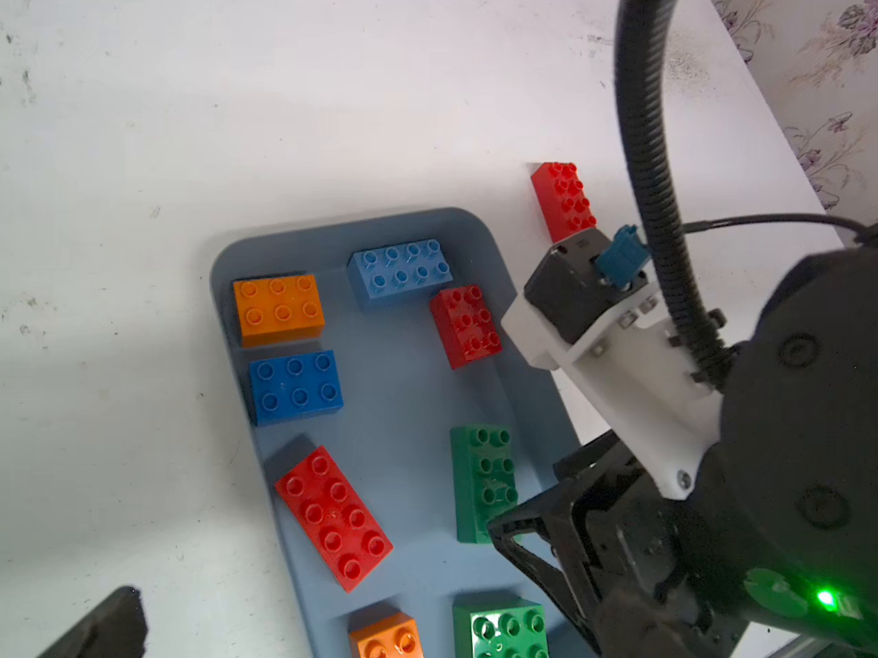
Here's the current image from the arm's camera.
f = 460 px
Question: Are the gripper fingertips closer than 10 in to the small green brick located at (502, 650)?
a) Yes b) No
Answer: a) Yes

Question: Estimate how far the blue brick located at (295, 383) sits to the left or right of the gripper tips.
a) left by 2 in b) right by 2 in
Answer: a) left by 2 in

Question: I need the distance from the fingertips to the orange brick located at (387, 644).
a) 4 in b) 2 in c) 6 in d) 1 in
Answer: c) 6 in

Question: Going 3 in along the direction the fingers point: short of the blue brick located at (295, 383) still?
a) No b) Yes
Answer: b) Yes

